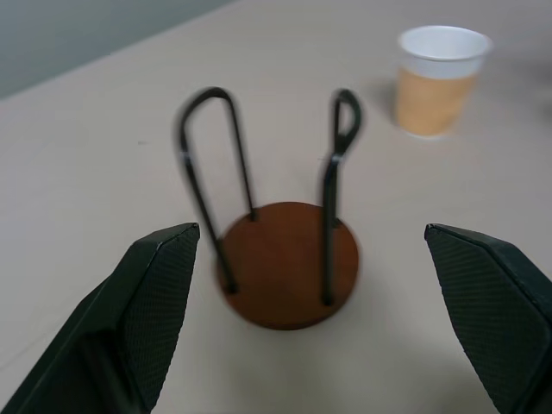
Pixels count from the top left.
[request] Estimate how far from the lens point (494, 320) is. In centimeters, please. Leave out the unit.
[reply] 7.2
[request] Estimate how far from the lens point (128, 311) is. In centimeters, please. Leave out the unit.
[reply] 6.2
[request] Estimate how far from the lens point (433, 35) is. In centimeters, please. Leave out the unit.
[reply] 31.9
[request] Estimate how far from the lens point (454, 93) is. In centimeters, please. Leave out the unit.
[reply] 29.8
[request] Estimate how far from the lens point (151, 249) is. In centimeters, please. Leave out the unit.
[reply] 7.5
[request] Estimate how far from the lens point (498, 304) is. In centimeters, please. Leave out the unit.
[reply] 7.1
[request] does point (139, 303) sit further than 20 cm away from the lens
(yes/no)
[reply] No
